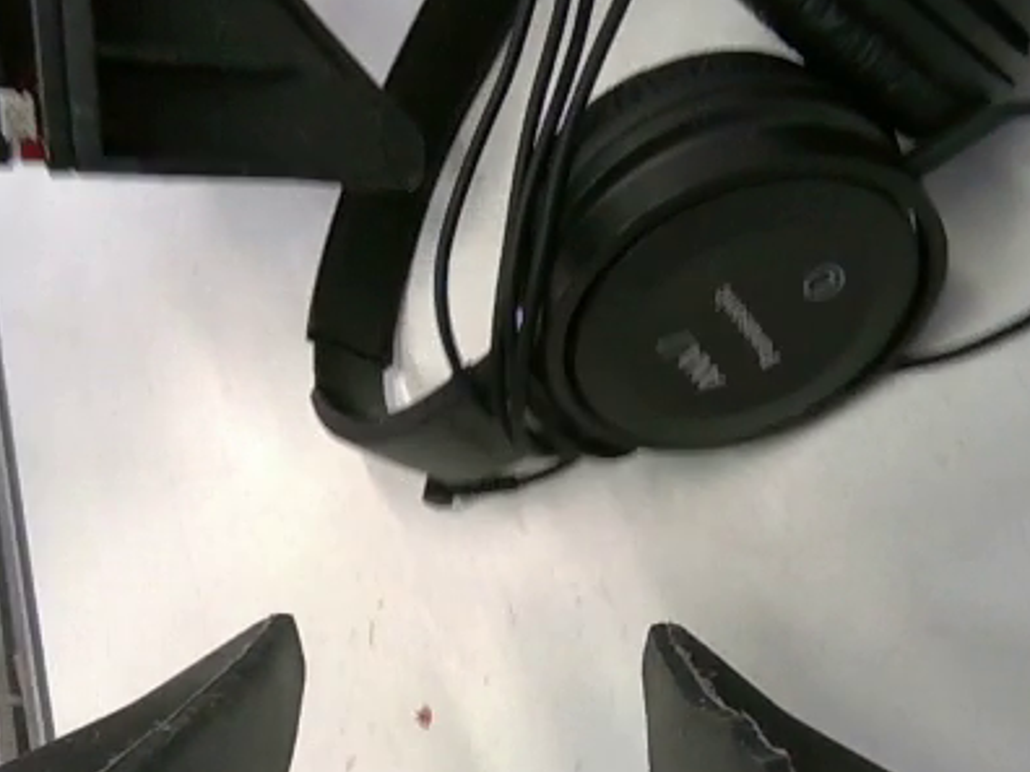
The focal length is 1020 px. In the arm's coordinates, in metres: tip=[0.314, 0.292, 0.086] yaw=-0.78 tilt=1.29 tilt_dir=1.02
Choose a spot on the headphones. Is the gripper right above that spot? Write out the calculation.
Headphones: pixel (724, 248)
Where the gripper would land: (696, 706)
Error right in the image ≈ 0.039 m
Error up in the image ≈ 0.061 m
Image right, in the arm's axes = (cos(yaw), sin(yaw)) = (cos(-0.78), sin(-0.78)) = (0.711, -0.703)
Image up, in the arm's axes = (-sin(yaw), cos(yaw)) = (0.703, 0.711)
Move = error right × image right + error up × image up = 0.039 × (0.711, -0.703) + 0.061 × (0.703, 0.711) = (0.071, 0.016) m
Goal = tip + move = (0.314, 0.292) + (0.071, 0.016) = (0.385, 0.308) m
Length of the move = √(0.071² + 0.016²) = 0.073 m
Lined up (within 0.02 m)? 0.073 ≥ 0.02, so no
